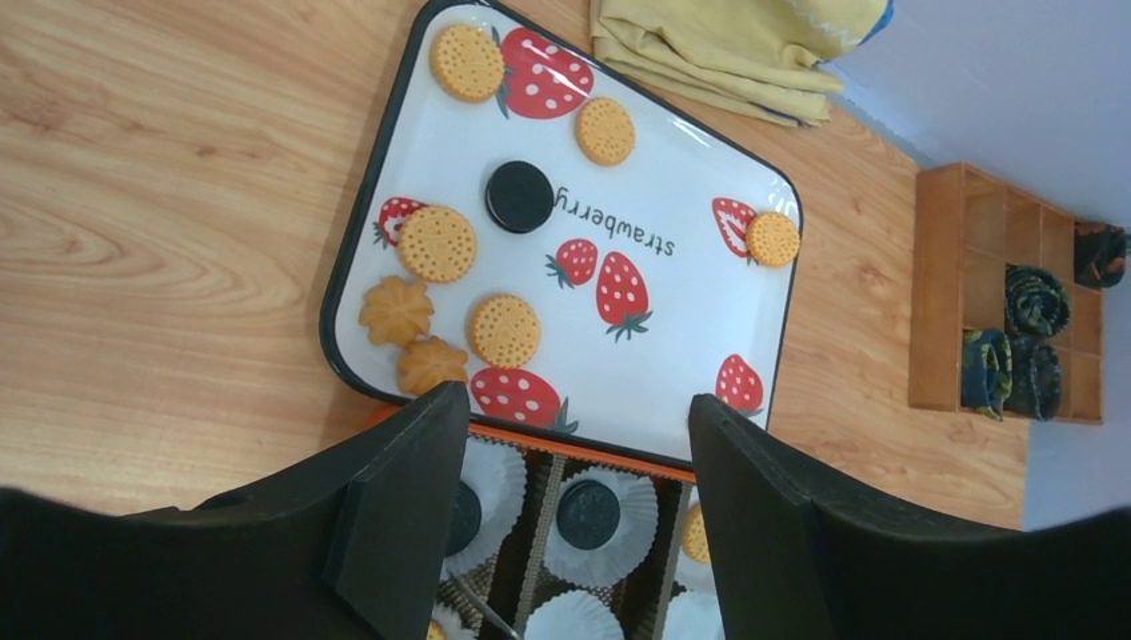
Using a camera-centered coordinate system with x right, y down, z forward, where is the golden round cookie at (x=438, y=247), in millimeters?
(-84, -48, 351)
